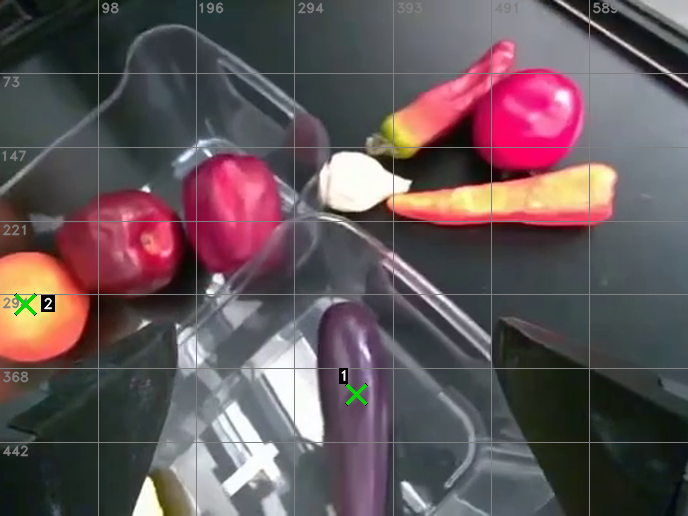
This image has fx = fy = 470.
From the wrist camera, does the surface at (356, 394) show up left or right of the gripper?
right
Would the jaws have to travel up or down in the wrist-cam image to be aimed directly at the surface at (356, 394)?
down
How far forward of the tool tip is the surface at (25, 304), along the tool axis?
17.3 centimetres
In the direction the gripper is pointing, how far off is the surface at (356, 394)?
13.8 centimetres
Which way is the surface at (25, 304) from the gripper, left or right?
left
